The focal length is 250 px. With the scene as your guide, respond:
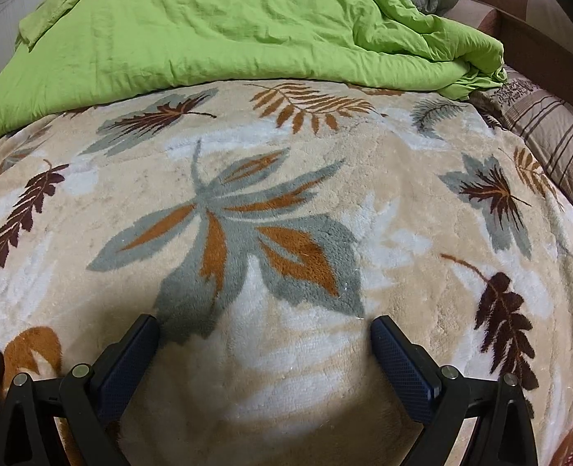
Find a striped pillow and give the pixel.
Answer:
(554, 137)

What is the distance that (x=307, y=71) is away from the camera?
303mm

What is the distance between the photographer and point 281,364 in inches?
3.63

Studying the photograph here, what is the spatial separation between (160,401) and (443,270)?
0.16 m

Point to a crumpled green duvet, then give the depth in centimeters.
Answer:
(208,29), 29.6 centimeters

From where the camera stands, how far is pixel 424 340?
99 millimetres

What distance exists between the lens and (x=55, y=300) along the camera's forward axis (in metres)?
0.10

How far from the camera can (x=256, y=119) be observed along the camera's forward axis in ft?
0.73

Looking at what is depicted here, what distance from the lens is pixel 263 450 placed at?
0.07 metres

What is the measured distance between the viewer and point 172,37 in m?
0.28

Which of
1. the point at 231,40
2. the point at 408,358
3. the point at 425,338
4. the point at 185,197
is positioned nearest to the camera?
the point at 408,358

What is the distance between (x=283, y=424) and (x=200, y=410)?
0.03 m

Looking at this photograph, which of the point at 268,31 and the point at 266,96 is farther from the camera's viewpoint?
the point at 268,31

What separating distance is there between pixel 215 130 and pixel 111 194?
10.5cm

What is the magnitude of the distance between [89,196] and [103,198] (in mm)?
17

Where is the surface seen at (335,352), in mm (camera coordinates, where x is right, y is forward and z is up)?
(21, 96, -49)

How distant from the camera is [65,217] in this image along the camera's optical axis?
0.13 meters

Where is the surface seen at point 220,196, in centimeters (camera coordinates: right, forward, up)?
(-4.1, 15.2, 2.3)

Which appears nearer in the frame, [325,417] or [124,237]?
[325,417]
